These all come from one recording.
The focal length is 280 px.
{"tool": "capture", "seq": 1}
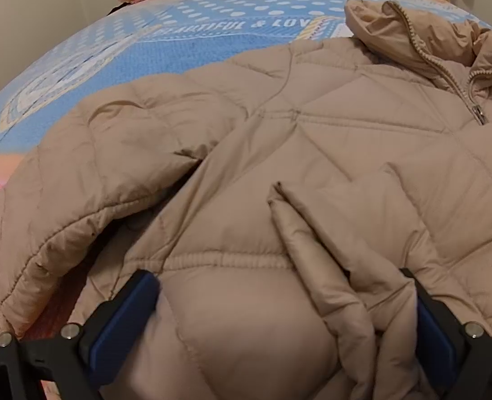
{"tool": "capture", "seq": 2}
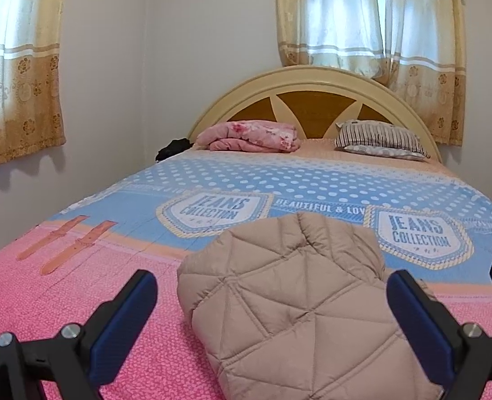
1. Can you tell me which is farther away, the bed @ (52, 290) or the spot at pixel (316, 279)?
The bed @ (52, 290).
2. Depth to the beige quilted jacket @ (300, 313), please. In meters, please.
0.257 m.
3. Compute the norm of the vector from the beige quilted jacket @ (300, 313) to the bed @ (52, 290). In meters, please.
0.446 m.
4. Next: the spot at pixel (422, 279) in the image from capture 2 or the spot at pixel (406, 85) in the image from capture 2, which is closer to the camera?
The spot at pixel (422, 279) in the image from capture 2.
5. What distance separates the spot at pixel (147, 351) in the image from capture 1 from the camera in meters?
0.075 m.
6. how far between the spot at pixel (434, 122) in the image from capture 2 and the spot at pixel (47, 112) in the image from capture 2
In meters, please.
2.524 m.
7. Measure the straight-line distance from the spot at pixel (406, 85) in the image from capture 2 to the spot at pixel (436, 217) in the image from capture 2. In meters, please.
1.356 m.
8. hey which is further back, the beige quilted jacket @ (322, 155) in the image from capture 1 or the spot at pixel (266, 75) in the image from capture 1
The spot at pixel (266, 75) in the image from capture 1.
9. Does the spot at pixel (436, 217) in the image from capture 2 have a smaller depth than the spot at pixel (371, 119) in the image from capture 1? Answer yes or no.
No.
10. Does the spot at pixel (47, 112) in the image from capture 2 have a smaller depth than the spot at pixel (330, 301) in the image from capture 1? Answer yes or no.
No.
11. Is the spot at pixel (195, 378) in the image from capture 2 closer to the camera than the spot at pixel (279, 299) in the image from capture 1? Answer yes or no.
No.
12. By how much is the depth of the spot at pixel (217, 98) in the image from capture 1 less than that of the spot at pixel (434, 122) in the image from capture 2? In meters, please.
1.449 m.
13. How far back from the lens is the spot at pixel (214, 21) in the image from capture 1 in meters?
0.410 m.
